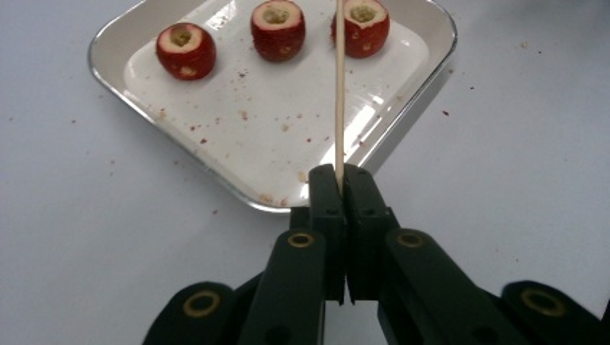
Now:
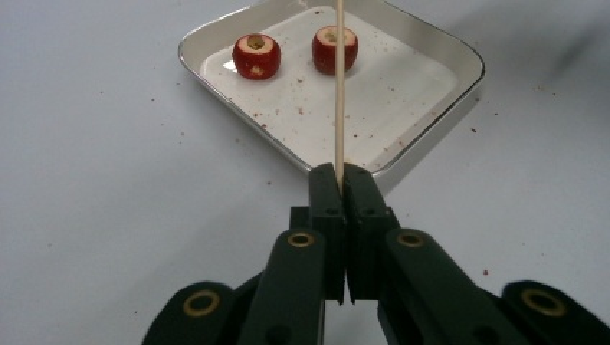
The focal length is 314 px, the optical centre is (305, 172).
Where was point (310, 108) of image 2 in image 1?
[255, 110]
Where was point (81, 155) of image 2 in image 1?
out of view
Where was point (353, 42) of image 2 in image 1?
[297, 21]
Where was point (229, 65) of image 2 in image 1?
[157, 64]
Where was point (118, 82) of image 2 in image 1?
[30, 103]
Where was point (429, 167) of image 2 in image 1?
[394, 168]
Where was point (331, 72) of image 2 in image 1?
[277, 60]
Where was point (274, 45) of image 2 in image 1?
[203, 36]
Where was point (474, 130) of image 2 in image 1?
[446, 112]
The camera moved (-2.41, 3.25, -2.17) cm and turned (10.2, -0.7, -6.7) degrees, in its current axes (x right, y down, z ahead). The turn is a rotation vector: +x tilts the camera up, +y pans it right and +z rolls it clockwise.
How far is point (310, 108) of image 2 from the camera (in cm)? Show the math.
In image 1: (255, 110)
Lens distortion: small
With the camera's turn undone = (255, 110) rotated by (-10.2, 0.7, 6.7) degrees = (264, 162)
Parallax in y = 162 - 108 = 54 px
Pixels from centre = 162 - 172 = -10 px
Depth = (focal length · move down - pixels from centre · move ahead) / parallax = (314 · 3.25 - (-10) · (-2.17)) / 54 = (1020.5 - 21.7) / 54 = 998.8 / 54 = 18.5 cm
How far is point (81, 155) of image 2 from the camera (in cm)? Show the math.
In image 1: out of view, so can't triangulate
Depth ≈ 16.1 cm
